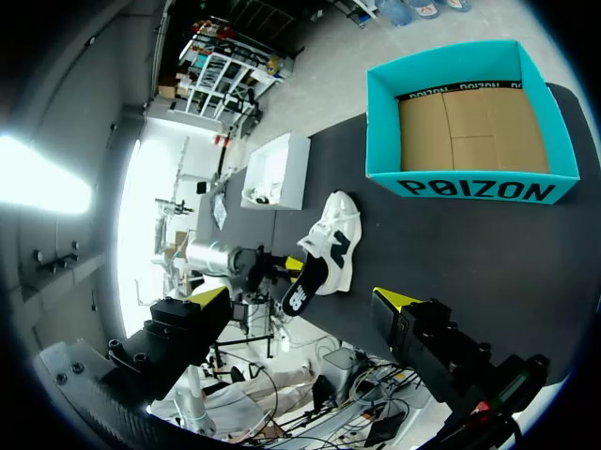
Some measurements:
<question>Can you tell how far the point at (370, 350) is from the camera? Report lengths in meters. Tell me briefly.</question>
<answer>The distance between the lens and the point at (370, 350) is 0.431 meters.</answer>
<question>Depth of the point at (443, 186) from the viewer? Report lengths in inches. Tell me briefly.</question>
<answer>The point at (443, 186) lies at roughly 11.1 inches from the camera.</answer>
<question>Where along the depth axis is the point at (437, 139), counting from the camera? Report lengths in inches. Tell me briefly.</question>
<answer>The camera is separated from the point at (437, 139) by 14.1 inches.</answer>
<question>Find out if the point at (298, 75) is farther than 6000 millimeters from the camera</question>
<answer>No.</answer>
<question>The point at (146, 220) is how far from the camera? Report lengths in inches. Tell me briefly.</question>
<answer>From the viewpoint of this photo, the point at (146, 220) is 142.4 inches away.</answer>
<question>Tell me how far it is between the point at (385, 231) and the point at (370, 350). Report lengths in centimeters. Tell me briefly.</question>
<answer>The straight-line distance between the point at (385, 231) and the point at (370, 350) is 32.7 centimeters.</answer>
